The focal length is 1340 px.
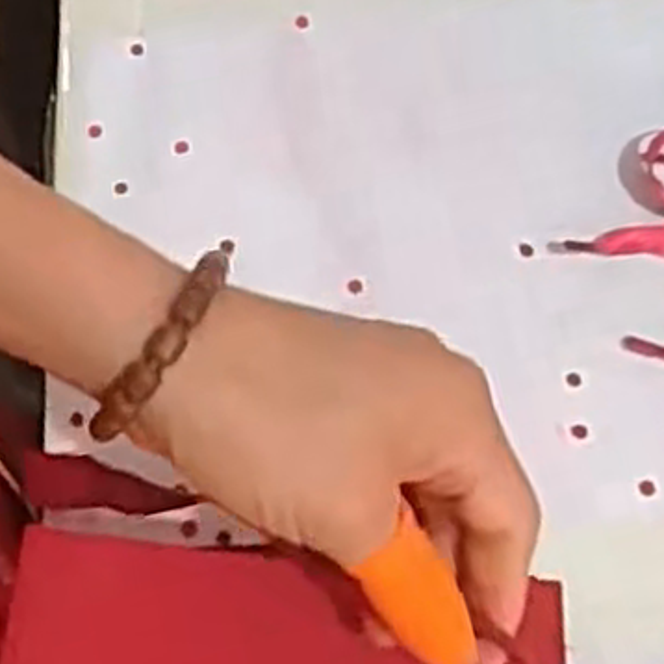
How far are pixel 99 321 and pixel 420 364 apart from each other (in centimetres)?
7.4

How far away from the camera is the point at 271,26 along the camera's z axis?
51.0cm

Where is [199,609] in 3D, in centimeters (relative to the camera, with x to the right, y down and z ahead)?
(-3.6, 7.4, 37.1)

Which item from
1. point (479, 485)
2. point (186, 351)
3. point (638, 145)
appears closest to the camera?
point (186, 351)

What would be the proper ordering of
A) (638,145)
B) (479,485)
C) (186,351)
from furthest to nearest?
(638,145) → (479,485) → (186,351)

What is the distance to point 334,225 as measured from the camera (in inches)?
19.20

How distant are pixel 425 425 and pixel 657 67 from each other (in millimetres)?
254

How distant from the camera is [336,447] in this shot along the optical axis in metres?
0.295

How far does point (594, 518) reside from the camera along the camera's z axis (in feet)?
1.499

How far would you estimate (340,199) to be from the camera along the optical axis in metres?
0.490

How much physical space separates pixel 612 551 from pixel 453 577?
13.3 centimetres

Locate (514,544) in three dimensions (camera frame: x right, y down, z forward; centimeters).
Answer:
(4.3, 5.0, 33.1)

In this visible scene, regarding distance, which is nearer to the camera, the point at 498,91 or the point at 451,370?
the point at 451,370

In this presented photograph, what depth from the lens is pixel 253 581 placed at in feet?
1.214

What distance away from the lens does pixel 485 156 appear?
49.5cm

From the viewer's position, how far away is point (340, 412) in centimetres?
29.3

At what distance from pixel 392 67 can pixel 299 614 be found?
0.227 meters

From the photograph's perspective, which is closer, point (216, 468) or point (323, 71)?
point (216, 468)

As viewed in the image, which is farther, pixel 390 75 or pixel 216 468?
pixel 390 75

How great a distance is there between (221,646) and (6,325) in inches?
4.50

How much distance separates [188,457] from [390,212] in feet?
0.690

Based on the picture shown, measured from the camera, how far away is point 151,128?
19.43 inches

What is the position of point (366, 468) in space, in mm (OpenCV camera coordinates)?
(7, 29, 301)
